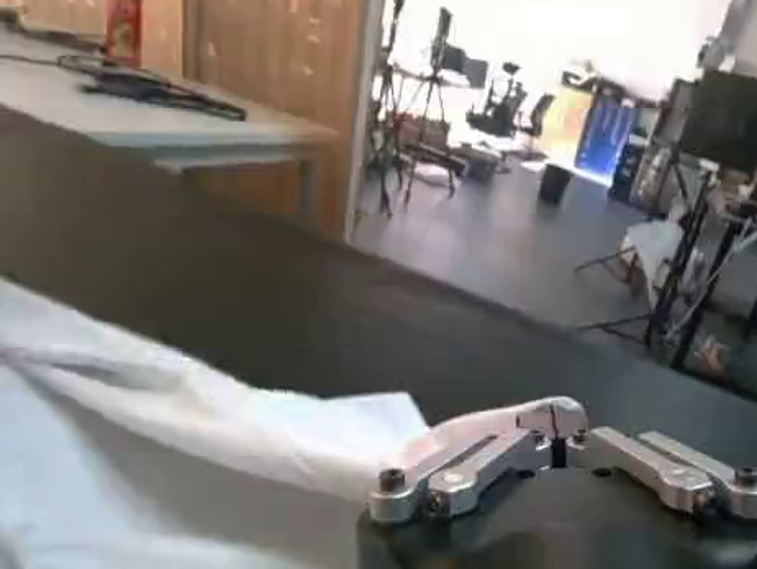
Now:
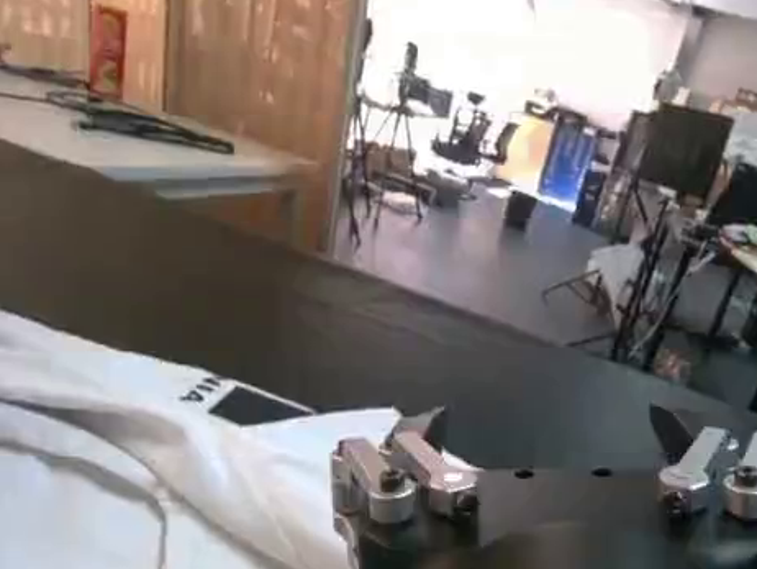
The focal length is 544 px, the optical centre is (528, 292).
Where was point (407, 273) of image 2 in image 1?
[437, 247]
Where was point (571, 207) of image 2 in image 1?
[607, 181]
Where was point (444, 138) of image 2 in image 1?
[479, 110]
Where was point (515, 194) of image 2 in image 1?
[550, 167]
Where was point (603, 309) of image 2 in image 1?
[638, 288]
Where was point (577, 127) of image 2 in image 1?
[616, 98]
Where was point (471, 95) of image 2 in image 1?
[506, 66]
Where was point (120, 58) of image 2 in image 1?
[136, 21]
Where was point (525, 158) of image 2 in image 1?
[560, 130]
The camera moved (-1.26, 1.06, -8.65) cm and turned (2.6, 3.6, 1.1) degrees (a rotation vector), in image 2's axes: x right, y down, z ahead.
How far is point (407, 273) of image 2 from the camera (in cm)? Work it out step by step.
In image 1: (437, 247)
Lens distortion: small
Corrected for the turn = (437, 247) rotated by (-2.6, -3.6, -1.1) degrees = (401, 273)
Disparity in x = 401 - 407 = -6 px, too small to triangulate
Depth by eye: about 318.0 cm
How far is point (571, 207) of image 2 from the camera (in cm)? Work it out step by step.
In image 1: (607, 181)
Lens distortion: small
Corrected for the turn = (607, 181) rotated by (-2.6, -3.6, -1.1) degrees = (570, 206)
Disparity in x = 570 - 571 = -1 px, too small to triangulate
Depth by eye: about 659.2 cm
